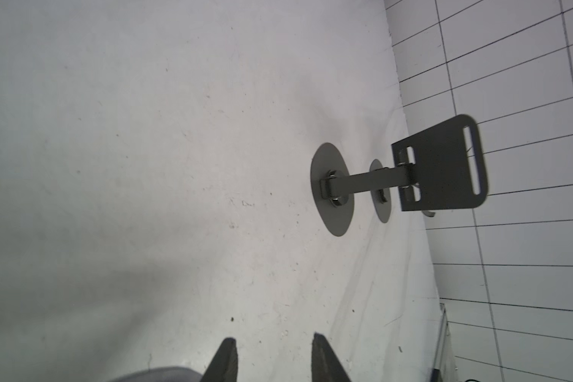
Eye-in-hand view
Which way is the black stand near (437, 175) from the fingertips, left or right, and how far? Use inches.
5.0 to the right
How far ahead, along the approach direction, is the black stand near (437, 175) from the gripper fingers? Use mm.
113
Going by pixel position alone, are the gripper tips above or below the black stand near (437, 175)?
below
